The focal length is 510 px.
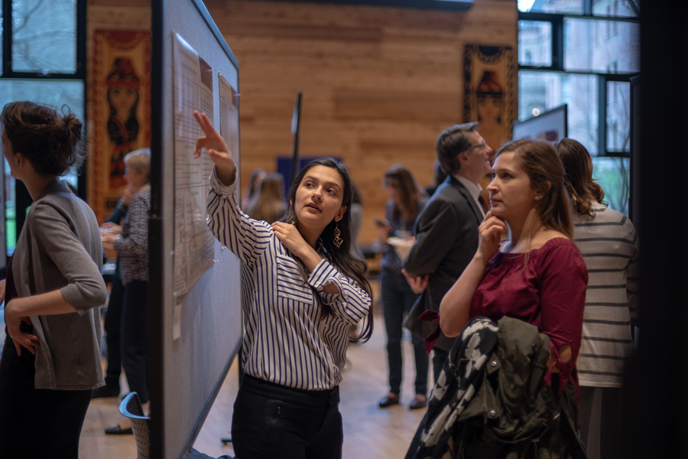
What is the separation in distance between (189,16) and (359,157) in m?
6.85

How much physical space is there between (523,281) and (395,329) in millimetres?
2392

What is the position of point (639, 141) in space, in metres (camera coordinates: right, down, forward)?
(0.43, -0.13, 0.73)

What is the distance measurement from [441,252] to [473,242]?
0.52ft

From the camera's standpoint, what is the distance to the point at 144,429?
136 centimetres

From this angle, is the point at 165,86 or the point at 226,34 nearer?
the point at 165,86

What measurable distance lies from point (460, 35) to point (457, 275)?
681cm

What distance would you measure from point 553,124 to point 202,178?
2423 millimetres

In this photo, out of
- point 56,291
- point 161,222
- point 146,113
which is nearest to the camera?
point 161,222

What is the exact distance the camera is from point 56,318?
1.44 meters

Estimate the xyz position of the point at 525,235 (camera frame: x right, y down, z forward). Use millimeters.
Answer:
(526, 17, 1476)

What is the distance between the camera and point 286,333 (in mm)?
1365

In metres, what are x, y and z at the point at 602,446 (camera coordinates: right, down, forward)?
(0.98, 0.83, 1.94)

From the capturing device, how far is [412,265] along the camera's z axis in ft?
8.36

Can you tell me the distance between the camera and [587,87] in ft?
23.9

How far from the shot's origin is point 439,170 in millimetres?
2867

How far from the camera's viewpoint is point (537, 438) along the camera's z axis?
128 centimetres

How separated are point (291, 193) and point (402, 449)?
199cm

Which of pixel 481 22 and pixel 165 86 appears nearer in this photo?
pixel 165 86

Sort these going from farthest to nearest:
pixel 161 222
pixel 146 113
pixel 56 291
pixel 146 113 → pixel 56 291 → pixel 161 222

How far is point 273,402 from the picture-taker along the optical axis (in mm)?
1335

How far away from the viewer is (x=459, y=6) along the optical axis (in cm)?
817

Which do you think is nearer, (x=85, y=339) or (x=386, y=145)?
(x=85, y=339)
